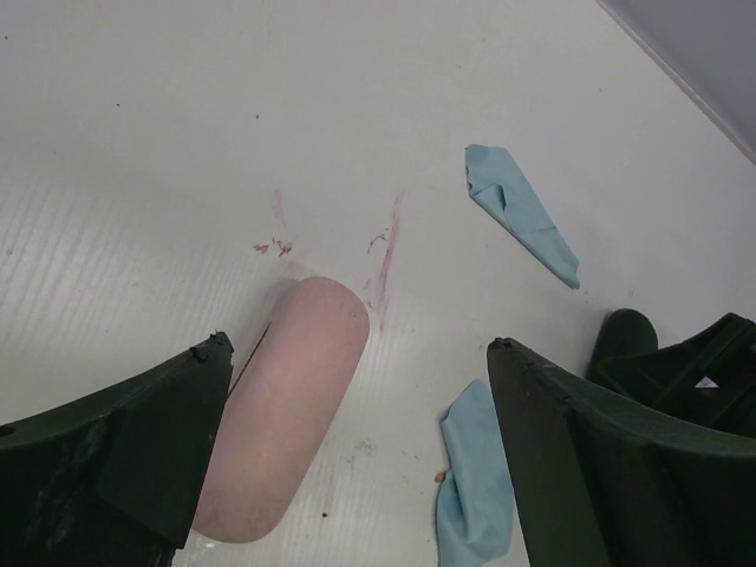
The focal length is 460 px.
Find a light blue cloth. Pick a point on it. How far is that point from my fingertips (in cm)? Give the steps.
Where the fingertips would meet: at (361, 347), depth: about 14.9 cm
Light blue cloth: at (500, 188), depth: about 41.3 cm
Forward = object depth - fingertip depth = 41.3 - 14.9 = 26.4 cm
Right of the fingertips: about 11.3 cm
Down from the fingertips: about -10.9 cm
Total distance = sqrt(forward^2 + right^2 + down^2) = sqrt(26.4^2 + 11.3^2 + (-10.9)^2) = 30.7 cm
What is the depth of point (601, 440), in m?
0.076
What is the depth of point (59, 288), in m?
0.239
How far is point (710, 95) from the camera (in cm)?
64.7
